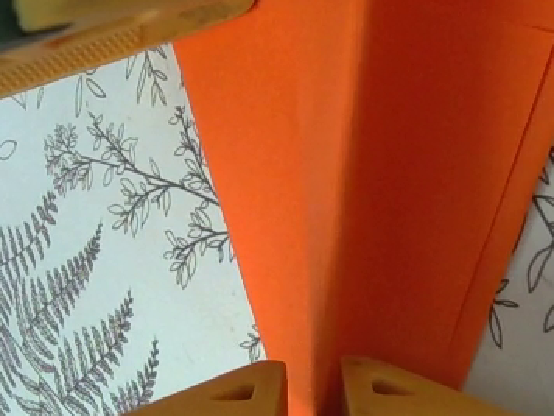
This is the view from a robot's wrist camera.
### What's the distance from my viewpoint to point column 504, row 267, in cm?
The depth is 7.8 cm.

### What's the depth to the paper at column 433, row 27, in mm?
Close to 73 mm.

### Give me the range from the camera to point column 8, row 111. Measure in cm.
The camera is 17.3 cm from point column 8, row 111.

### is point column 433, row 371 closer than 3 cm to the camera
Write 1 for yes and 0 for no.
0

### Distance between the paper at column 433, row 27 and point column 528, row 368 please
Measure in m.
My estimate is 0.045 m.

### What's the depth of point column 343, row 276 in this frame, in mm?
It's about 85 mm away.

